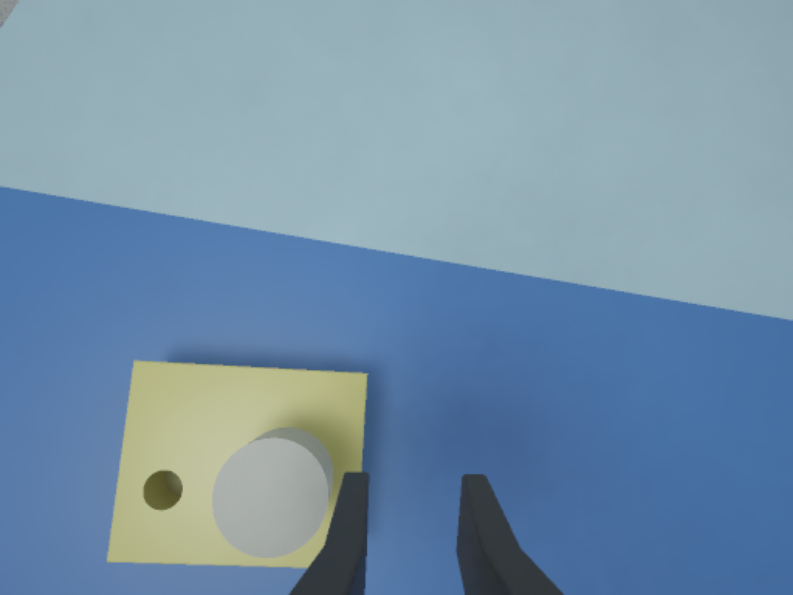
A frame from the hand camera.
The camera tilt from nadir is 10 degrees.
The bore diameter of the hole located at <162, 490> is 1.5 centimetres.
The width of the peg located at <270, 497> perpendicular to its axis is 3.9 centimetres.
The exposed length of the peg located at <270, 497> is 3.4 centimetres.
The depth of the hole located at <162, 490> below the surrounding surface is 2.3 centimetres.
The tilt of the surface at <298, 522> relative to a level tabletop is 0 degrees.
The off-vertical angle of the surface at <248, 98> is 90 degrees.
